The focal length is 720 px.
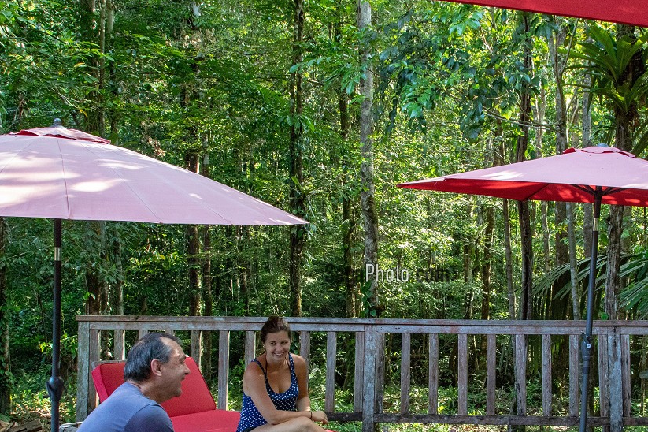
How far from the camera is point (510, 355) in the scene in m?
12.5

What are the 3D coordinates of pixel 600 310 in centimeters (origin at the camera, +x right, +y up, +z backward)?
(324, -111, -815)

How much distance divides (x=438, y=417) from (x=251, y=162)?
6.20m

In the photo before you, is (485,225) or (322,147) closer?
(322,147)

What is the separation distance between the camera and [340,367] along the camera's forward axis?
1478 centimetres

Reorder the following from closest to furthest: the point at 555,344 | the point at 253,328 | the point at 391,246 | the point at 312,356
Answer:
1. the point at 253,328
2. the point at 555,344
3. the point at 391,246
4. the point at 312,356

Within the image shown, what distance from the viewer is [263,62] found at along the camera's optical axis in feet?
35.8

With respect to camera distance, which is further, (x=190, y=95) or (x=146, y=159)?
(x=190, y=95)

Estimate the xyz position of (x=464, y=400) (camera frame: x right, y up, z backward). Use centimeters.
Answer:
(105, -139, -525)

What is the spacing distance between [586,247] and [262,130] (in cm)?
495

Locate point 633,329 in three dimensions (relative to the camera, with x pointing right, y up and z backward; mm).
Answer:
(2281, -829, -5089)

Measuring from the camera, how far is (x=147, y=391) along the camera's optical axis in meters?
2.66

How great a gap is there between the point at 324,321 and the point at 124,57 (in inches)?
199

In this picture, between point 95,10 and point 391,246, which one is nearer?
point 95,10

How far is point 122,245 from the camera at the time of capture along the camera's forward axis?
9.66 meters

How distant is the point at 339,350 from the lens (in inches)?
580

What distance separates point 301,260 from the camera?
10.1 meters

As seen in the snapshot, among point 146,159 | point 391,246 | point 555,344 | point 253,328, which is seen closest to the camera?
point 146,159

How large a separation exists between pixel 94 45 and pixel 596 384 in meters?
8.39

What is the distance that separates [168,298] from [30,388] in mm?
2709

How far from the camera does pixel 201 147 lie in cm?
968

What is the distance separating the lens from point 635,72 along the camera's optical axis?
606 cm

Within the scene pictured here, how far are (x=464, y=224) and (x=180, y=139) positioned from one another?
23.0 feet
